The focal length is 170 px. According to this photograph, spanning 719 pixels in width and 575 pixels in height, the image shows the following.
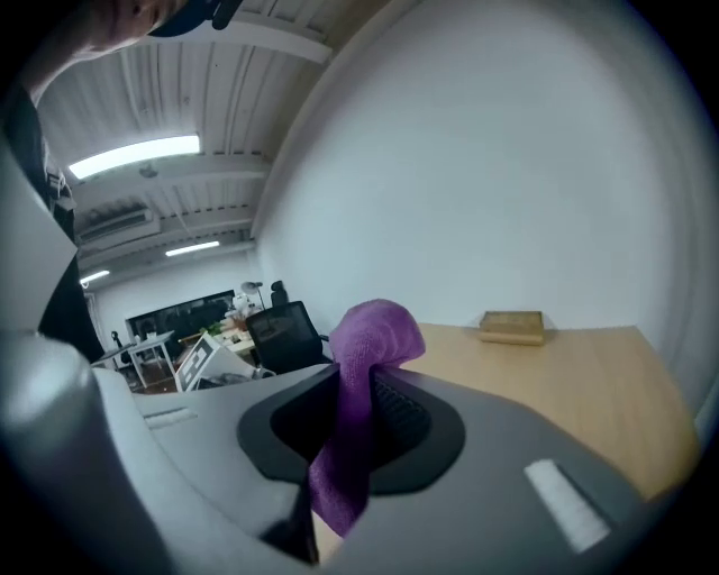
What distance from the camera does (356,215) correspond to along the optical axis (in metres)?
1.012

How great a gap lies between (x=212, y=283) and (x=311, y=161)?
3603 mm

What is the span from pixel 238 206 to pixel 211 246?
4.054ft

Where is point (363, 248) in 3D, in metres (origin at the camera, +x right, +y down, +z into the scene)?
(0.028, -0.208, 1.048)

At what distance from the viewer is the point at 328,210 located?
3.967 ft

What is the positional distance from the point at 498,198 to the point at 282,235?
7.169ft

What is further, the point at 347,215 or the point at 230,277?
the point at 230,277

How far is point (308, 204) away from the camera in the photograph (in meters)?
1.389

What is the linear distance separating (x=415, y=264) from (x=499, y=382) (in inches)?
23.54

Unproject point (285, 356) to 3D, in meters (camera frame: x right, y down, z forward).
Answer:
(-0.523, 0.536, 1.111)

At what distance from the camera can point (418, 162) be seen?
0.638 m

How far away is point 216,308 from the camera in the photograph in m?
2.559

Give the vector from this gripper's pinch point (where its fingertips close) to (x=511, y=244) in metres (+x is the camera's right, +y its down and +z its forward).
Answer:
(0.544, -0.186, 0.366)

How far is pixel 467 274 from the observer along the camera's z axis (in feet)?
2.058

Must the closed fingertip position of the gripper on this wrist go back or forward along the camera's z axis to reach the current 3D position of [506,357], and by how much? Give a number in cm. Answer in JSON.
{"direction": "forward", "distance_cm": 29.7}

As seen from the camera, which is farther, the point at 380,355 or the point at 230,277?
the point at 230,277

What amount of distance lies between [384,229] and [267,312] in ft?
3.251

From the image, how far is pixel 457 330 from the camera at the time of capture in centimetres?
66.4

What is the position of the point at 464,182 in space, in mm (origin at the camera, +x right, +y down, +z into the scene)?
(401, -379, 532)

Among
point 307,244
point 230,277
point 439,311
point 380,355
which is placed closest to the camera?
point 380,355

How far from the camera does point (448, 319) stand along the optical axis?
740mm

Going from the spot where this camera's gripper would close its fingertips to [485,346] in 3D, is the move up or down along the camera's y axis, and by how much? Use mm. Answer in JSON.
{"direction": "down", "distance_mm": 172}

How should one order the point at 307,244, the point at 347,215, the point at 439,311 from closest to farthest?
the point at 439,311, the point at 347,215, the point at 307,244

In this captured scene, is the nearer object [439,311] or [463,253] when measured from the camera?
[463,253]

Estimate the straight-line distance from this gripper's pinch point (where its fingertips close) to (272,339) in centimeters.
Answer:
123.0

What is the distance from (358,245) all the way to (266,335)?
0.900 m

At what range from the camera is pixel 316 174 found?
1.205m
